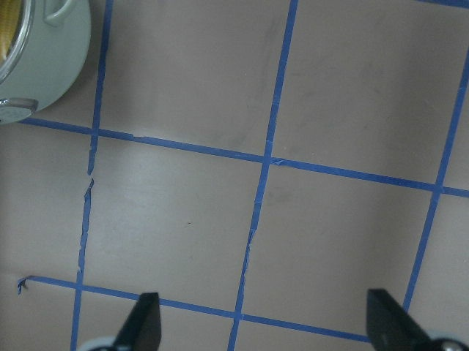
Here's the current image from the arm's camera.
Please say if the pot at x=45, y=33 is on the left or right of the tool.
left

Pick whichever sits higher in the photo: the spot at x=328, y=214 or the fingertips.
the spot at x=328, y=214

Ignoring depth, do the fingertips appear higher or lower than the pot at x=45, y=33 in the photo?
lower

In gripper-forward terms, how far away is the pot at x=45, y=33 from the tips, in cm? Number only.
20.4

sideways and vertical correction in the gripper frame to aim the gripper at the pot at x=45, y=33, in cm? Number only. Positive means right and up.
[-20.9, 18.5]

